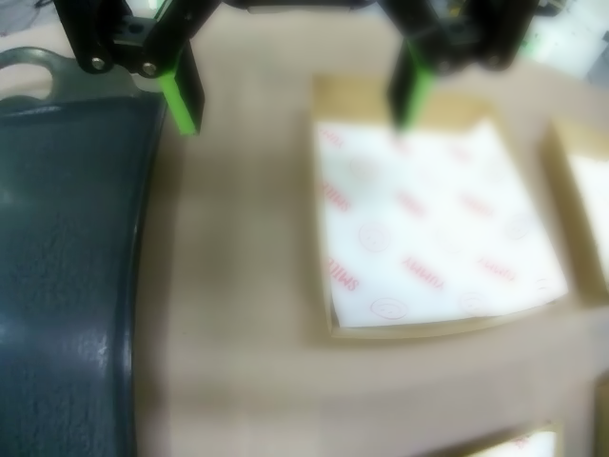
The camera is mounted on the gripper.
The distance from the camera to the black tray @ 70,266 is 6 in.
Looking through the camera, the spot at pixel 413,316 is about 6 in away.
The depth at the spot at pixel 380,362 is 6 in.
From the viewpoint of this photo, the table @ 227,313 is 6 in away.
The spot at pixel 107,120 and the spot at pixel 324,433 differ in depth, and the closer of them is the spot at pixel 324,433.
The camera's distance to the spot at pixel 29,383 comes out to 5 in.
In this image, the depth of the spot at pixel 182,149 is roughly 7 in.
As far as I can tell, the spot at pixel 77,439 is 4 in from the camera.
